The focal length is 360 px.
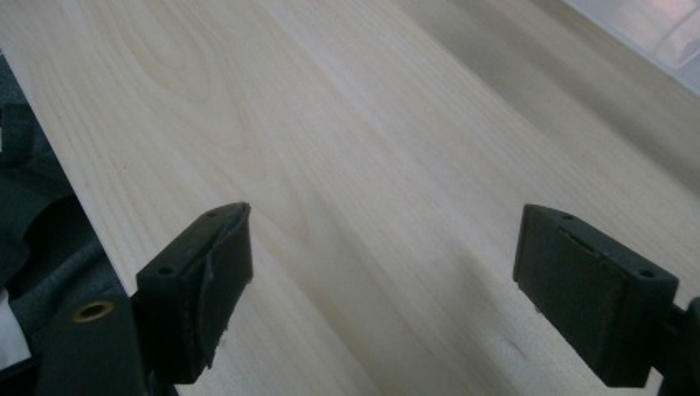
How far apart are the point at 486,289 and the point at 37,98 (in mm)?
199

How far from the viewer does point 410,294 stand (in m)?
0.12

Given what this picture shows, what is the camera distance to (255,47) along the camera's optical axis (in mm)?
158

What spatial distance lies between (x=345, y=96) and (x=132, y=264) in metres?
0.10

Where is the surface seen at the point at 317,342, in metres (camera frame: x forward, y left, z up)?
(0.115, 0.010, -0.046)

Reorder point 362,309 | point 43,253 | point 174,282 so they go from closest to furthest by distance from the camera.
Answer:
point 174,282 < point 362,309 < point 43,253

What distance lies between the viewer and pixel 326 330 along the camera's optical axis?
116 mm

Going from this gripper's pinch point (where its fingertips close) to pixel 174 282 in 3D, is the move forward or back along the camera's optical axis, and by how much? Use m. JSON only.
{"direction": "back", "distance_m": 0.051}

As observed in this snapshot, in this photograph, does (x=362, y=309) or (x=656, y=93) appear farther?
(x=656, y=93)

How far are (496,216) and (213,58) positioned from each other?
13.4cm

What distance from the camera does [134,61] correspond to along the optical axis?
0.523 feet

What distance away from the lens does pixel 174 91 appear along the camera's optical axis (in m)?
0.15

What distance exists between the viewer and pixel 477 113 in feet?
0.46

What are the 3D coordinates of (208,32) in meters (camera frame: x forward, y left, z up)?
(0.162, 0.064, 0.075)

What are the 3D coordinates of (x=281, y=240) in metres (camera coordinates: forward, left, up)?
(0.127, 0.024, -0.015)

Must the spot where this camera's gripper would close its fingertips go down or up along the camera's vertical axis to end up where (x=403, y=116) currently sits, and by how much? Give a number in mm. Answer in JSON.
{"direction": "up", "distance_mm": 39}

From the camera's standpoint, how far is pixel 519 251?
0.10 metres

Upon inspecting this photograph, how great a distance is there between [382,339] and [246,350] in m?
0.04

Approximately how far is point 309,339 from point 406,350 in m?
0.03

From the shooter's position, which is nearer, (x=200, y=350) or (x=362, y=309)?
(x=200, y=350)

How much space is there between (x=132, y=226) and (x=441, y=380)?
0.12 m

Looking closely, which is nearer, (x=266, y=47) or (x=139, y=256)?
(x=139, y=256)

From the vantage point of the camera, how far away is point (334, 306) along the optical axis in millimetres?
118

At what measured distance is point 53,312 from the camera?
7.60 inches

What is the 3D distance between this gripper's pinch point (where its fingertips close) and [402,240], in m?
0.02

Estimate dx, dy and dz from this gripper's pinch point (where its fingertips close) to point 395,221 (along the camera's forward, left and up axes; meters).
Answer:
(0.015, -0.007, -0.002)

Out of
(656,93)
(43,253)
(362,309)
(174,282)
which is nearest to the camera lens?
(174,282)
